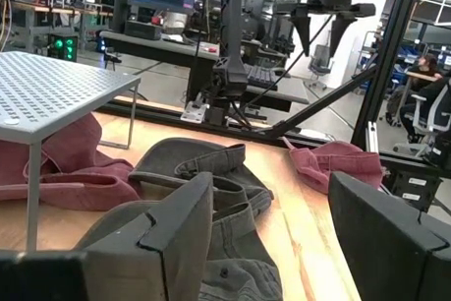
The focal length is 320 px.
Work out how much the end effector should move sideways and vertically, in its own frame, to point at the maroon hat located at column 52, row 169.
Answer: Left by 10.4 inches, then down by 5.6 inches.
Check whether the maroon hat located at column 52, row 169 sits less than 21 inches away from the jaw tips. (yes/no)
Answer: Yes.
